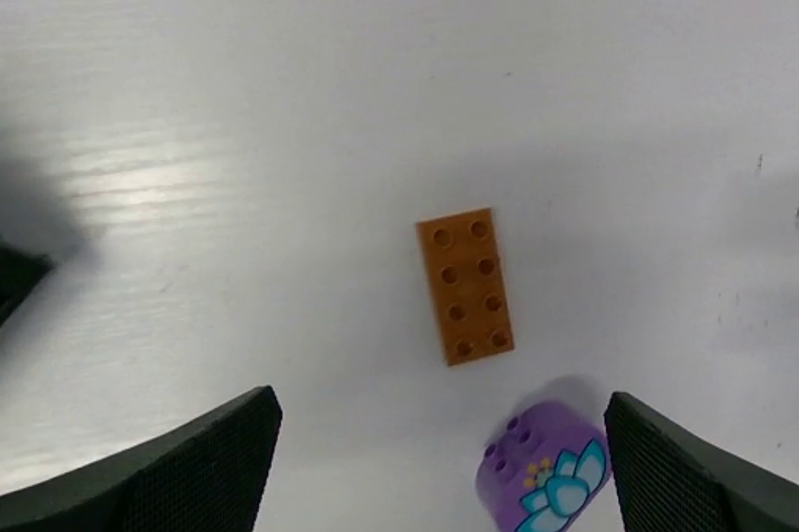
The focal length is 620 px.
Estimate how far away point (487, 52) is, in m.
0.254
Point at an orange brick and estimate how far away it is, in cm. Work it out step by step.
Pixel: (466, 286)
Edges: (453, 216), (483, 357)
Size in the image = sqrt((483 - 453)^2 + (357 - 216)^2) = 144 px
Actual size: about 6.2 cm
Depth = focal length * actual size / size in the image = 620 * 6.2 / 144 = 26.7 cm
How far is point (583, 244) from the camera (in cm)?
28.1
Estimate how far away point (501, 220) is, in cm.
26.9
